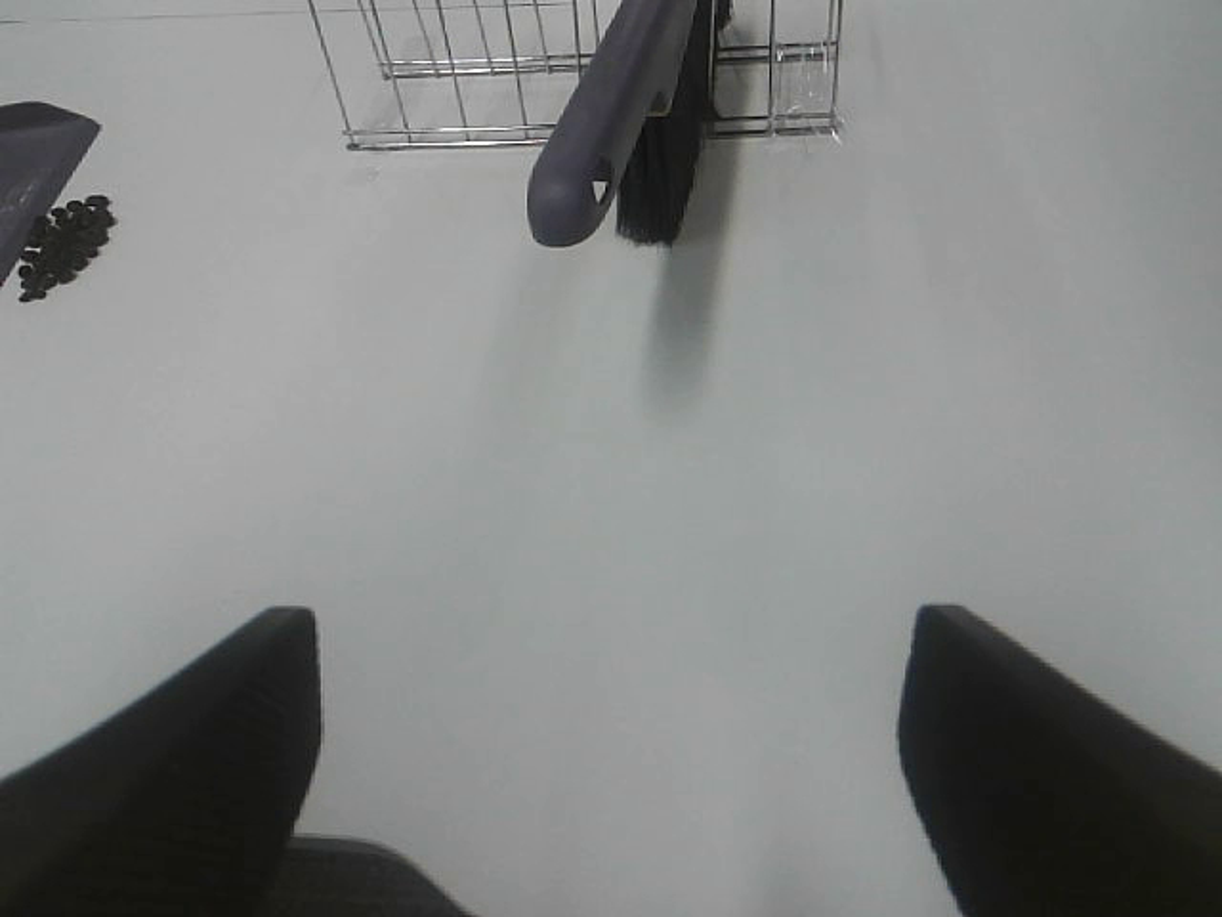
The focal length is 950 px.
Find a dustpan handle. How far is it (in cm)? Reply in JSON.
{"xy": [631, 81], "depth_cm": 36.6}
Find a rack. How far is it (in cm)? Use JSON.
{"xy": [430, 75], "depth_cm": 63.3}
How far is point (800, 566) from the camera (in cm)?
38.2
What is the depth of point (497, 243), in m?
0.52
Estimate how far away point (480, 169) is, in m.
0.56
